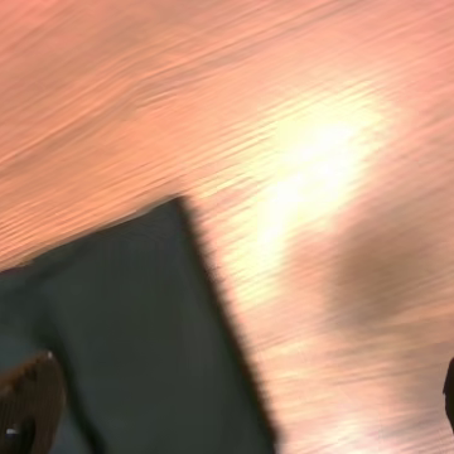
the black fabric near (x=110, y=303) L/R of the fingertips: Left
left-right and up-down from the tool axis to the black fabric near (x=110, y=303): Left 0.116 m, down 0.121 m
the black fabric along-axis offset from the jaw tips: 0.198 m
